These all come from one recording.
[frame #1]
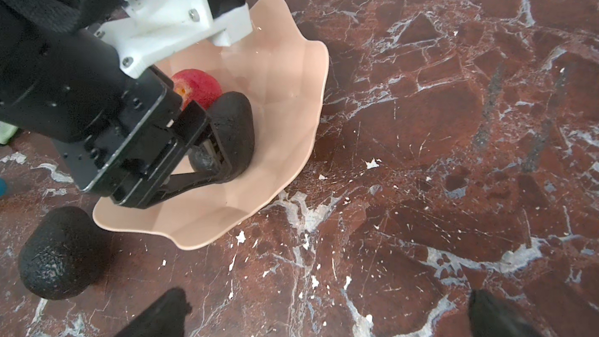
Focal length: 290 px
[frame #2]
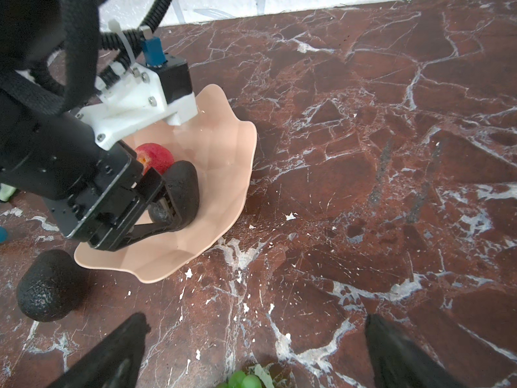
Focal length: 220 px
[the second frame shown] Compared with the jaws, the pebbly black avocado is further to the left in the image.
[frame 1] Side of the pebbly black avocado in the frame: left.
